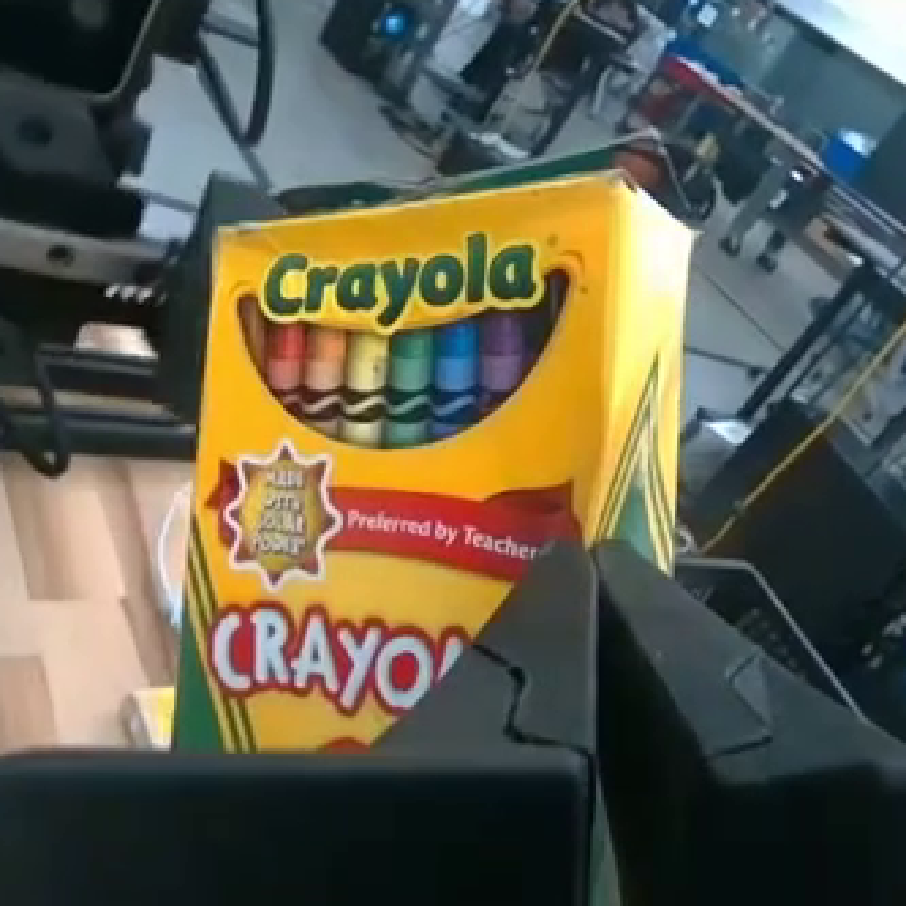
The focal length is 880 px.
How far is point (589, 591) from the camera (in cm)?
8.7
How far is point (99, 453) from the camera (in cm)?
50.4
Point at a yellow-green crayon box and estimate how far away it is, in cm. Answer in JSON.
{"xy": [428, 444], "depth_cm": 12.6}
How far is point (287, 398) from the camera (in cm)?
14.0
